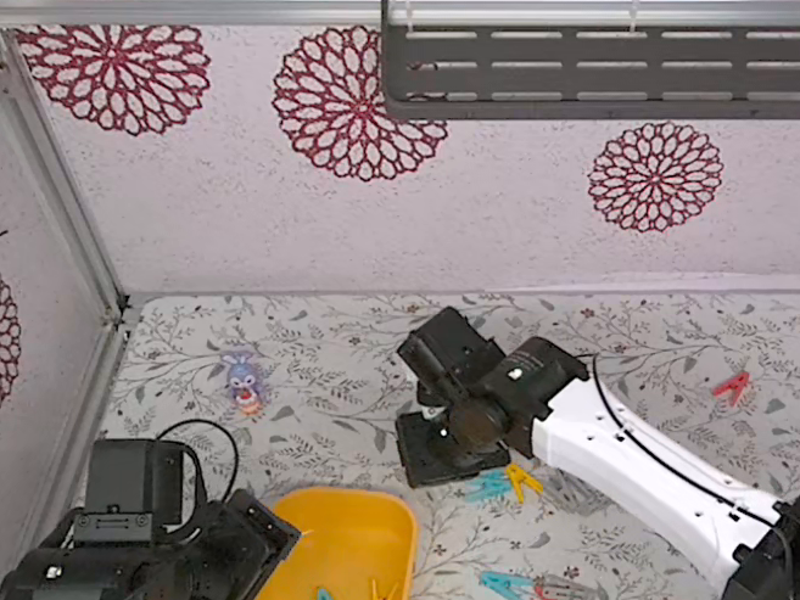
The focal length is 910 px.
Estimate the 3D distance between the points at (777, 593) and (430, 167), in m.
0.741
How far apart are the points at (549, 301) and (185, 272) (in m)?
0.500
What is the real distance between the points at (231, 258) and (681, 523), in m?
0.834
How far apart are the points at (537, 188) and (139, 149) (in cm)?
49.2
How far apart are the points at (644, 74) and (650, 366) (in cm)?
37.7
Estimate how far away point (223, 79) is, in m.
1.034
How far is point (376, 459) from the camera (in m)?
1.069
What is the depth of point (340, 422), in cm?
110.7
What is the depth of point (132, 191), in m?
1.149
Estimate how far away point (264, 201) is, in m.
1.162
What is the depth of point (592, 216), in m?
1.203
